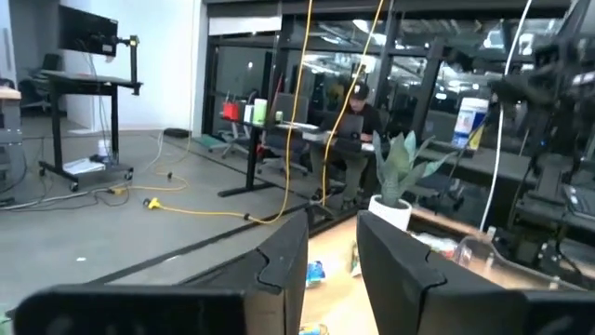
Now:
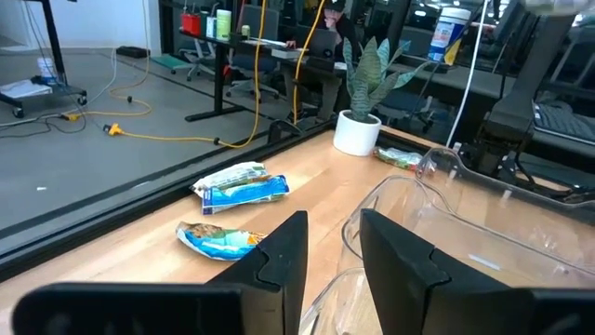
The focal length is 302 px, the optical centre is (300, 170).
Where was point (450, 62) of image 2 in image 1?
[475, 147]
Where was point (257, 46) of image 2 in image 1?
[289, 129]
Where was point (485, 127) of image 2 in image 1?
[519, 213]
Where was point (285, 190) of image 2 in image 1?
[322, 276]
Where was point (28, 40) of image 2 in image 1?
[92, 124]
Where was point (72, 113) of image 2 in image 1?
[119, 188]
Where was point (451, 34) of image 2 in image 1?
[473, 122]
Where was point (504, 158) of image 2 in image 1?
[544, 246]
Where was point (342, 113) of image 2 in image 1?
[373, 198]
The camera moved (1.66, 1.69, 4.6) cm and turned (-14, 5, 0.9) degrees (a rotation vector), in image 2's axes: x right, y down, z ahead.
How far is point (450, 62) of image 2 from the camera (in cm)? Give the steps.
Match in image 1: (475, 147)
Lens distortion: small
Without the rotation = (475, 147) rotated by (14, -5, -0.9) degrees = (448, 70)
Disparity in y = 70 − 62 = 8 px, too small to triangulate
Depth ≈ 121.6 cm
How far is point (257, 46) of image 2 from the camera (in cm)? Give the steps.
Match in image 1: (289, 129)
Lens distortion: small
Without the rotation = (289, 129) rotated by (14, -5, -0.9) degrees = (259, 49)
Disparity in y = 49 − 46 = 3 px, too small to triangulate
Depth ≈ 237.2 cm
